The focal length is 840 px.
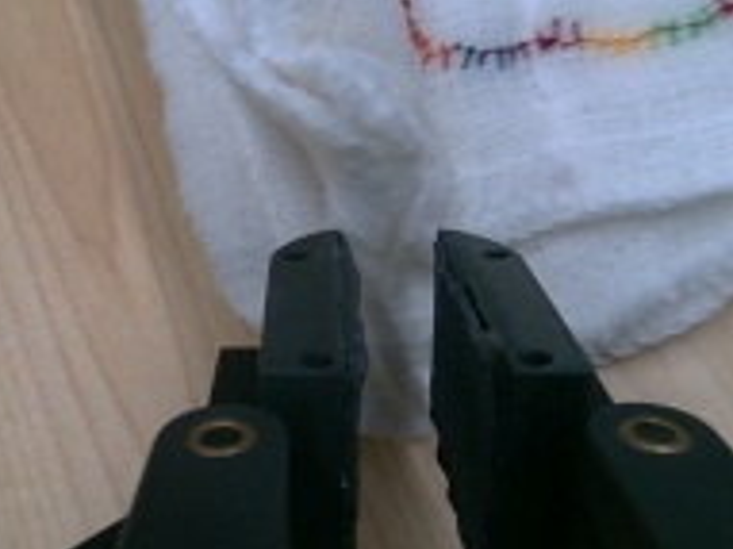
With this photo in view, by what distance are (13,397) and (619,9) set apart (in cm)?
10.8

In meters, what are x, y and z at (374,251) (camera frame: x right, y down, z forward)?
(0.001, -0.003, 0.103)

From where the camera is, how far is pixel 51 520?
11.4cm

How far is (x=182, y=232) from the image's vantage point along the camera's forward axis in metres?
0.130

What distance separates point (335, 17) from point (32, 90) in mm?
70

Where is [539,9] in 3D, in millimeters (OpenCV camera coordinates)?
(26, -41, 128)

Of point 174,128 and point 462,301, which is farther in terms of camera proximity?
point 174,128

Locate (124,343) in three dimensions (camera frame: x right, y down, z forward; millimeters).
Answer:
(-36, 10, 124)

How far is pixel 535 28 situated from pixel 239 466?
0.090m

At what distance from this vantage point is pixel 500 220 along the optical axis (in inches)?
4.42

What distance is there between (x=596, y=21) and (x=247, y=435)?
92 mm

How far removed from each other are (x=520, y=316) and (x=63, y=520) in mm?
72

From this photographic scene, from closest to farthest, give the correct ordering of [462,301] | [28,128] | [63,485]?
[462,301] < [63,485] < [28,128]

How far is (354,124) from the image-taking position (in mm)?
95

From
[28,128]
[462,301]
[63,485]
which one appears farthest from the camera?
[28,128]

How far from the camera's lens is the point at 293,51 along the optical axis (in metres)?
0.096

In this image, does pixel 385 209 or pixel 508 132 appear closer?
pixel 385 209

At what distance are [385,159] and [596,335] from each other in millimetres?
47

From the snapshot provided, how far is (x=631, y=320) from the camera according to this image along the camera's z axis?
12.5 centimetres

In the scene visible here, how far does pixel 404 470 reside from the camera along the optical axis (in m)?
0.105

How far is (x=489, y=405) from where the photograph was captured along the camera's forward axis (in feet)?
0.245

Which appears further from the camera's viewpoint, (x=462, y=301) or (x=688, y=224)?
(x=688, y=224)

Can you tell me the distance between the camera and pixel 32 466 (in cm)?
11.6
